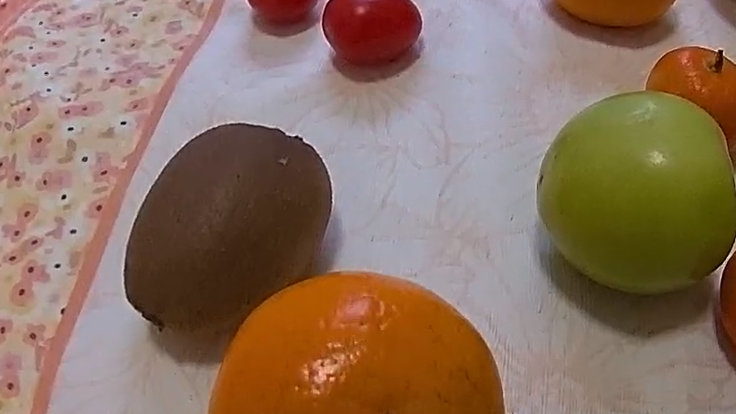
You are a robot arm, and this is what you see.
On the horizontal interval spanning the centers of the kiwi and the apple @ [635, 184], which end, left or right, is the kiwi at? Left
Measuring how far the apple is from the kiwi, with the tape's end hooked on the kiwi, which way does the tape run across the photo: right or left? Right
